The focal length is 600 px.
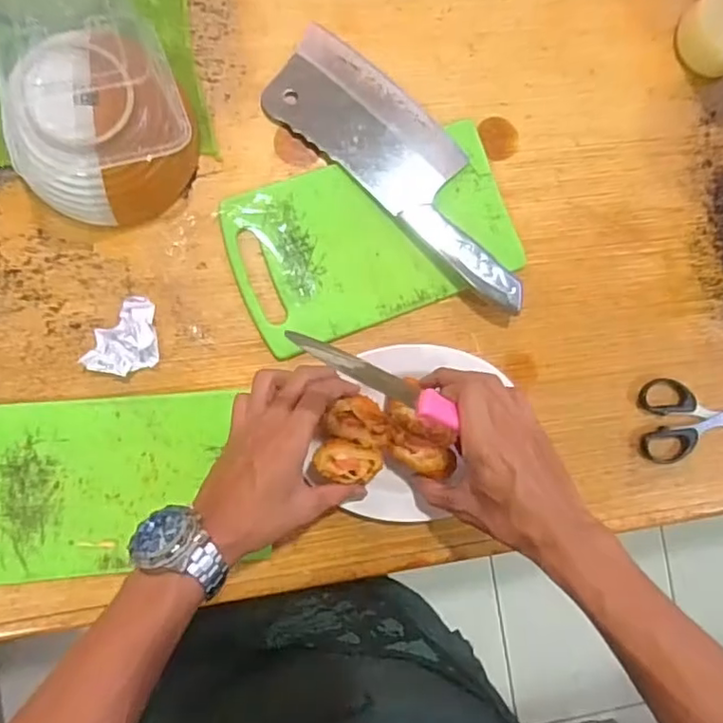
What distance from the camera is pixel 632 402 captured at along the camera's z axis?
0.54 m

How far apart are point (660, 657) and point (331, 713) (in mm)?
202

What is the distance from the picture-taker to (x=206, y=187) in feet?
1.61

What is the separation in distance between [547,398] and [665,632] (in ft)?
0.70

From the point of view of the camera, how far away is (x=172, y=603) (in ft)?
1.14

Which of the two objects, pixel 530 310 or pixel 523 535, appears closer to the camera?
pixel 523 535

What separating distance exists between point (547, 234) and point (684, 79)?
196mm

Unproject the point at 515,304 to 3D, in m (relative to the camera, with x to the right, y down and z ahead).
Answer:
(0.127, -0.047, 0.496)

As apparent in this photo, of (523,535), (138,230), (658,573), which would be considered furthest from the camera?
(658,573)

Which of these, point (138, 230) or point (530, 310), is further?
point (530, 310)

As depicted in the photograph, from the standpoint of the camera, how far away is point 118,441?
1.547 ft

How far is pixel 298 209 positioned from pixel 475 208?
0.15 m

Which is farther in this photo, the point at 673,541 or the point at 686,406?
the point at 673,541

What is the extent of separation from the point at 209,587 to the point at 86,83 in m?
0.35

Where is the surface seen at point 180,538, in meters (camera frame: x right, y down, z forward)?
(-0.110, 0.108, 0.366)

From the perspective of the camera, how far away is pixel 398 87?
51.3 centimetres

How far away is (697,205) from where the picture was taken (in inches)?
21.81

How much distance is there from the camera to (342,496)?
45.0cm

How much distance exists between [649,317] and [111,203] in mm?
468

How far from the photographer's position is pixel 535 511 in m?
0.40

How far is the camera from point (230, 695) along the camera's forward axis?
0.42m

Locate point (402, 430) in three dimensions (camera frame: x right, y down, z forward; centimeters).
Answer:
(3.3, 5.4, 47.3)

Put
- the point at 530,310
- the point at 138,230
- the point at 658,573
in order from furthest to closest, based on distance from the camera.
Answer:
the point at 658,573 → the point at 530,310 → the point at 138,230
